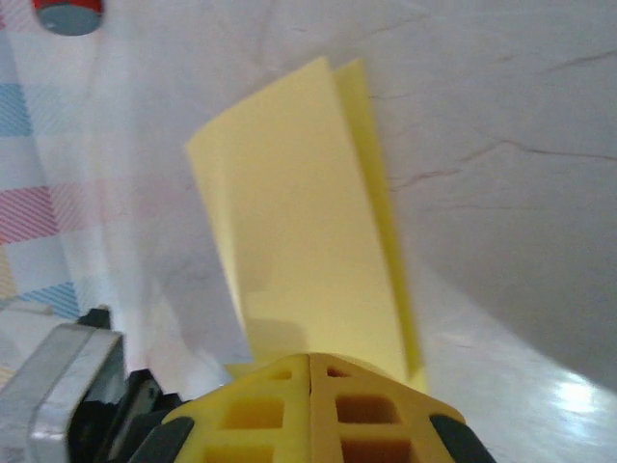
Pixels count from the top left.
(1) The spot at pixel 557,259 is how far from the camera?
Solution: 8.2 centimetres.
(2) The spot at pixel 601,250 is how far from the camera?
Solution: 7.5 centimetres.
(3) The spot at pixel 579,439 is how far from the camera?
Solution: 8.6 centimetres.
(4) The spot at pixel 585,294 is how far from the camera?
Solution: 7.9 centimetres.
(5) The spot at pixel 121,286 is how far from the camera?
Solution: 37.6 centimetres.
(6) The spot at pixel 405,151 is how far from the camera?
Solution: 10.4 centimetres.
